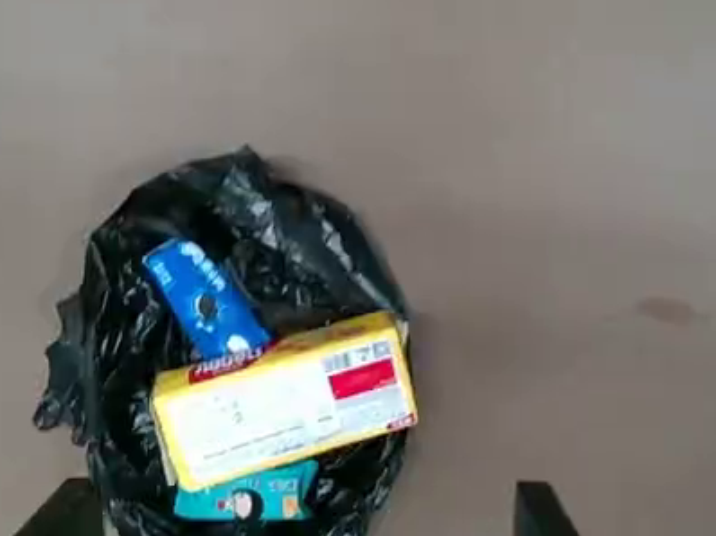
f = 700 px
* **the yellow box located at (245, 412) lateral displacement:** 3 inches left
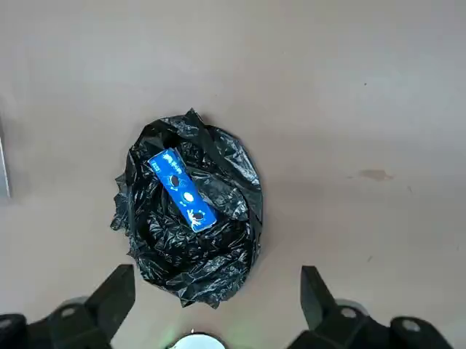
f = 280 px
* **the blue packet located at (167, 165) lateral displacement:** 5 inches left
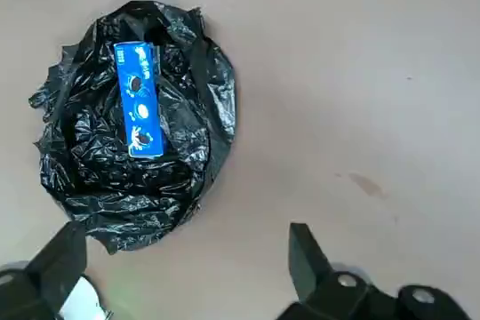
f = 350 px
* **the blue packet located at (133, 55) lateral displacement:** 4 inches left
